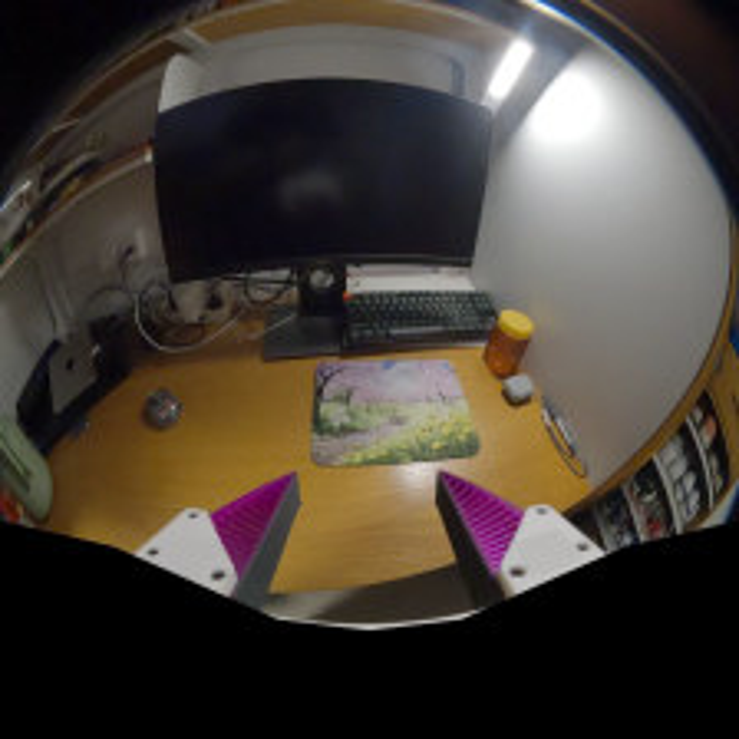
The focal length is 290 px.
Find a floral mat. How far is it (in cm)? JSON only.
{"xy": [404, 410], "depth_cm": 47.9}
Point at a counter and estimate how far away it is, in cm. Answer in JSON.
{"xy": [232, 463], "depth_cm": 38.4}
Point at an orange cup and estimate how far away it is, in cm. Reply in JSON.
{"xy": [506, 341], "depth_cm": 51.1}
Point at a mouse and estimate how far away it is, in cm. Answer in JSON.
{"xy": [519, 387], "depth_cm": 49.6}
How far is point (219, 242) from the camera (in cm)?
38.0
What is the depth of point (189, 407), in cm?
44.3
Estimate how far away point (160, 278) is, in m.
0.599
